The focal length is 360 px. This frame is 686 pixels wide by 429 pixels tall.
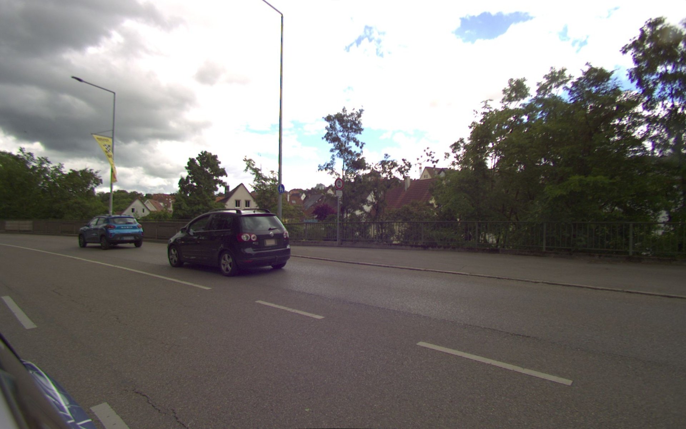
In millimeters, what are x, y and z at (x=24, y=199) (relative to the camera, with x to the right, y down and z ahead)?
(-34077, -1427, 38766)

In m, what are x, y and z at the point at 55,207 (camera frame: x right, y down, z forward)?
(-29.45, -0.63, 37.16)

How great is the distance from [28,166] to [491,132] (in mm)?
48231

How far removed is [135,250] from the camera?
609 inches

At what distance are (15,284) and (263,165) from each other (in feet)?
65.6

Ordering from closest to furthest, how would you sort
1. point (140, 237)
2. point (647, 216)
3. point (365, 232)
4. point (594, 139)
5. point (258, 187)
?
point (647, 216) < point (594, 139) < point (140, 237) < point (365, 232) < point (258, 187)

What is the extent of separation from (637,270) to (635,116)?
545 cm

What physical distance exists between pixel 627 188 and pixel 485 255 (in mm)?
6036

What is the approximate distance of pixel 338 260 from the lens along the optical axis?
1087cm

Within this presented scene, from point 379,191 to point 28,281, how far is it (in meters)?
15.4

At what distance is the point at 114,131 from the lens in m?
26.3

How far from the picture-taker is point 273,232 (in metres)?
7.68

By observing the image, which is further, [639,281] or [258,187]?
[258,187]

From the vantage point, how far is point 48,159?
1639 inches

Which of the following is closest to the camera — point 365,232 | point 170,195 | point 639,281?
point 639,281

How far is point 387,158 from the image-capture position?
68.4 ft

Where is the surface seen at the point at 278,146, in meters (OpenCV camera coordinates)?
(-2.58, -2.84, 15.64)

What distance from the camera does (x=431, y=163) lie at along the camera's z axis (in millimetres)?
19684

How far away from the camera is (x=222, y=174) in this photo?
32275 millimetres

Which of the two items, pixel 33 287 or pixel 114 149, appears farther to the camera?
pixel 114 149

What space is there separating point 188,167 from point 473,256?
26854 millimetres

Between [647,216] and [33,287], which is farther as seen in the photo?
[647,216]

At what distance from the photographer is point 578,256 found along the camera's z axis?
11.6 metres
